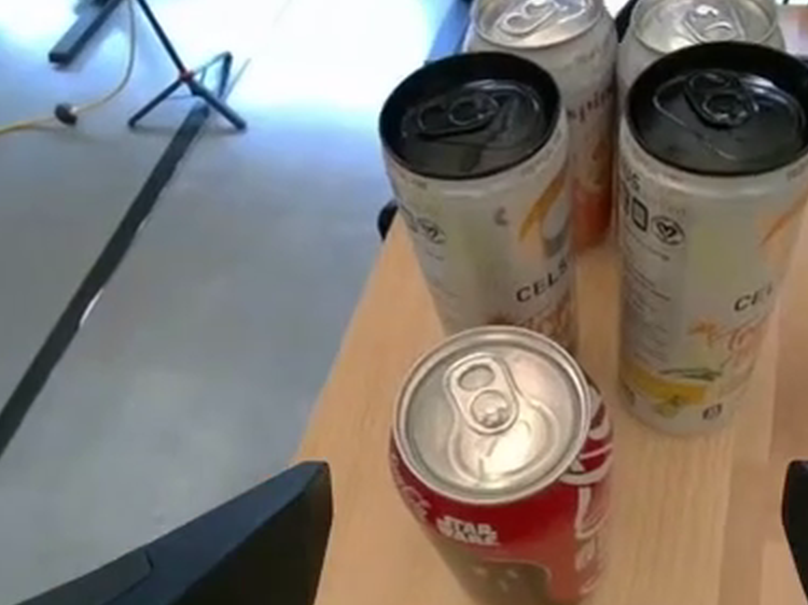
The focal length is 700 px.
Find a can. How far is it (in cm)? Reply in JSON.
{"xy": [470, 123], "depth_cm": 20.3}
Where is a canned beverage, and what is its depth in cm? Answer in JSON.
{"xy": [500, 455], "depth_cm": 18.2}
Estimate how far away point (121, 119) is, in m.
2.150
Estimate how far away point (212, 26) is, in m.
2.361
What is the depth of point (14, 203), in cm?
200.6
